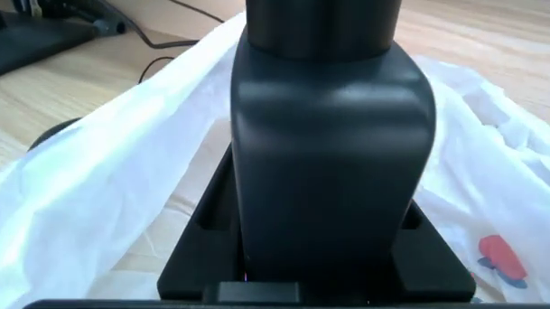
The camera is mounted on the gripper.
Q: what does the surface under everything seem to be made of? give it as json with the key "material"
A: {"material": "light wood or a wood-look laminate"}
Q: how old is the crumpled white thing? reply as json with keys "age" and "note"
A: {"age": null, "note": "can't tell its age from a photo"}
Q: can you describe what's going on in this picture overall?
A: a big smooth black object fills the middle of the view, with black parts around its lower end. behind it there's a crumpled white sheet or bag with a small red print, lying on a light wood-look surface. some thin dark cables run along the top left.
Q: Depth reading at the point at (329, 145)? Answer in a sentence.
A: Its depth is about 50 mm.
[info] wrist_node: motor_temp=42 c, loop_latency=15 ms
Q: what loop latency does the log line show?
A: 15 ms
